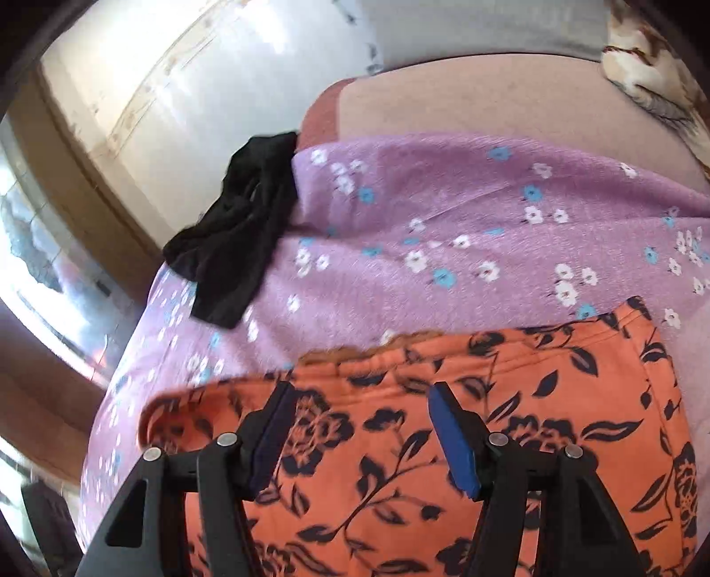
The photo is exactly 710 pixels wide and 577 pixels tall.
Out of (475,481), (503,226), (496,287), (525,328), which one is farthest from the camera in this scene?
(503,226)

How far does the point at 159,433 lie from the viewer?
22.2 centimetres

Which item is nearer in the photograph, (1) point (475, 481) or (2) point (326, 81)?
(1) point (475, 481)

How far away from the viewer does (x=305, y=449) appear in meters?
0.178

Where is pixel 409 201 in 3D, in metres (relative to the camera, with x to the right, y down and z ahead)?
(0.064, -0.142, 0.326)

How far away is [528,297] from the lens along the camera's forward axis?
20.9 cm

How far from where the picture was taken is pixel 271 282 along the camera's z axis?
13.93 inches

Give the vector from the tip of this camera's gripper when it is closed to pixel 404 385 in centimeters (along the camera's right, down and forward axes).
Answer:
(3.1, 1.5, 6.0)

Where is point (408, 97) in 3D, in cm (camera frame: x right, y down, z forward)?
(6.1, -27.0, 25.9)

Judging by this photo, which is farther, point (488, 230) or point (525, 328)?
point (488, 230)

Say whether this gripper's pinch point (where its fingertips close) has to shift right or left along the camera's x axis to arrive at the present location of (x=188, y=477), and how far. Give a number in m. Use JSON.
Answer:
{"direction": "left", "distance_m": 0.053}

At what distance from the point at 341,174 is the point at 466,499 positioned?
0.362 m

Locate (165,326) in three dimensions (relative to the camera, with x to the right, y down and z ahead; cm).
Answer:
(-36.9, 2.6, 42.3)

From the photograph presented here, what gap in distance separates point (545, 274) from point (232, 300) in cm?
38.7

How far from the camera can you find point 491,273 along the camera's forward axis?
235 mm

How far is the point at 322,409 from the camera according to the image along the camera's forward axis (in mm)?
198

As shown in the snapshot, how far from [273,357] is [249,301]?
112 millimetres

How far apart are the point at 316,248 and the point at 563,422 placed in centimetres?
32.3

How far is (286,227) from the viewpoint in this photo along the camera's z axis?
396 millimetres

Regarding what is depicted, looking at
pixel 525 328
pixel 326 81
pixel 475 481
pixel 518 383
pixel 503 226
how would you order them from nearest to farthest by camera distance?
pixel 475 481
pixel 518 383
pixel 525 328
pixel 503 226
pixel 326 81

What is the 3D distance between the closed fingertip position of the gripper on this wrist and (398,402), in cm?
6.5

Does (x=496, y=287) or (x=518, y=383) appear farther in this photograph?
(x=496, y=287)

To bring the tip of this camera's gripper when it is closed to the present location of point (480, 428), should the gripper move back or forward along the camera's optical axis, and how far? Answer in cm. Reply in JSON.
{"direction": "back", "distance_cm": 4.7}

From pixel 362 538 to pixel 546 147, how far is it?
386 millimetres

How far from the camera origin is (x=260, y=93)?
107.5cm

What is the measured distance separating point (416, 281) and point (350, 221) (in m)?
0.159

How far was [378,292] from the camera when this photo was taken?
274 millimetres
